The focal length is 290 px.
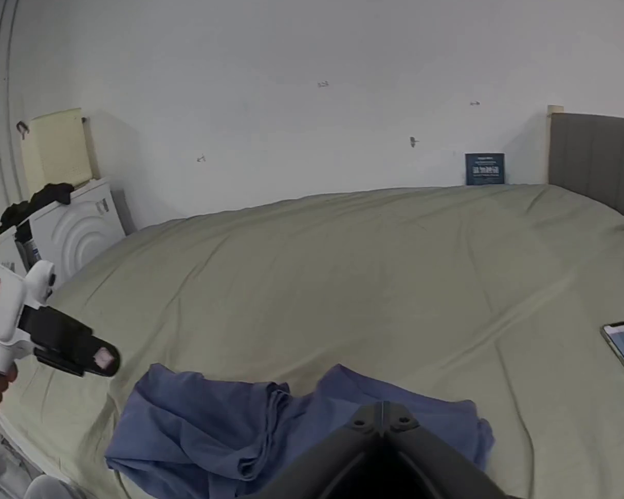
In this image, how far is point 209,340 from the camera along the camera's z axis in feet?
1.476

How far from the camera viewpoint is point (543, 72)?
2.692 feet

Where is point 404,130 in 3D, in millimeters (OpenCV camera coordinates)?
(357, -500, 1108)

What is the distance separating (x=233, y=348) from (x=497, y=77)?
1308 mm

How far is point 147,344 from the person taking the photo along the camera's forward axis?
47.7cm

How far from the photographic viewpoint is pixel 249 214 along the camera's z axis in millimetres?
1138

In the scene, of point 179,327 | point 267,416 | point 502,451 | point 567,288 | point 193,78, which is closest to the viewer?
point 502,451

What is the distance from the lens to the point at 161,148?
4.584 ft

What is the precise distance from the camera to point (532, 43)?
0.784m

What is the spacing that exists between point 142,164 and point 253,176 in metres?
0.710

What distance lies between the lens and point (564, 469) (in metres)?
0.136

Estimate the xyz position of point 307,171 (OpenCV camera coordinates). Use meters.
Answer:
(-0.028, -0.345, 1.279)

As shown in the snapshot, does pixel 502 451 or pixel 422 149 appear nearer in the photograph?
pixel 502 451

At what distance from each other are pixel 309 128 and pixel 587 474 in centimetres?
132.6

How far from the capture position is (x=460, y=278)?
447 mm

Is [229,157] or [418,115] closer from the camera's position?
[418,115]

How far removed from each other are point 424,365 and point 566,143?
1.031m

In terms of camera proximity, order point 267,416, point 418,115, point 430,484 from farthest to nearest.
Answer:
point 418,115
point 267,416
point 430,484

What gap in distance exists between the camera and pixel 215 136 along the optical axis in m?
1.310

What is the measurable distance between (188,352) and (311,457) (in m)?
0.430

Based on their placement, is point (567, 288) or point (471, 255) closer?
point (567, 288)

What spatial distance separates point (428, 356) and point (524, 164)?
3.789 feet

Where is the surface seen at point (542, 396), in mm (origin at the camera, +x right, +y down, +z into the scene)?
(241, 157, 215)
